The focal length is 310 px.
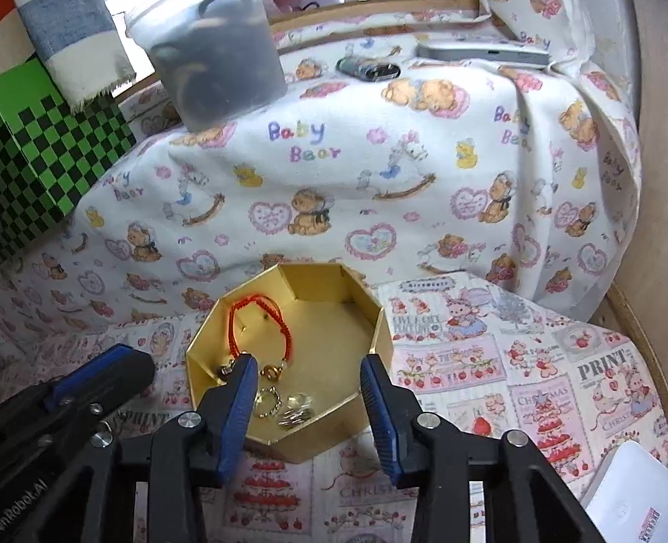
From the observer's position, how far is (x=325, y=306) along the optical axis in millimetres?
224

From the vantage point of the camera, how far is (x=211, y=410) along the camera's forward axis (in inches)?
3.03

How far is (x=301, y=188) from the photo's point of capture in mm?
179

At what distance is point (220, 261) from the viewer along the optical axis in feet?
0.71

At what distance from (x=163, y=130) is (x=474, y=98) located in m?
0.26

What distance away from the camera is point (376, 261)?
22.3 centimetres

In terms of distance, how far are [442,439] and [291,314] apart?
169 mm

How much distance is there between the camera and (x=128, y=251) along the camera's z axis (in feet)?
0.67

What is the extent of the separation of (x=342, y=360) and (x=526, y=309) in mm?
146

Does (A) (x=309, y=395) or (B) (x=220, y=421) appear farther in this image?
(A) (x=309, y=395)

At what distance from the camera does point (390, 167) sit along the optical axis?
165mm

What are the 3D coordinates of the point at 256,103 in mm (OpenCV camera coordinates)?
(-45, -104, 164)

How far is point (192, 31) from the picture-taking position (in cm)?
11.9

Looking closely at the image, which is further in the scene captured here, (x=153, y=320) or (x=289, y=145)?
(x=153, y=320)

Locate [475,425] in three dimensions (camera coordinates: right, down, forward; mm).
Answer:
(81, 84, 143)

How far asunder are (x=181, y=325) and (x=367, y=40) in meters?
0.30

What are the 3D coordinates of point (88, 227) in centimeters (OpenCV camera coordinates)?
(-19.3, -3.7, 18.3)

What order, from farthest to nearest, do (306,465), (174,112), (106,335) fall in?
1. (106,335)
2. (174,112)
3. (306,465)

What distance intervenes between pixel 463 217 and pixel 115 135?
0.30 meters

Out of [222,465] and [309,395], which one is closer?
[222,465]

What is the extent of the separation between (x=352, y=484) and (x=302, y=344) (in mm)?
101

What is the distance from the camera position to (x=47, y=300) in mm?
241

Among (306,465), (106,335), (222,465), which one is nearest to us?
(222,465)
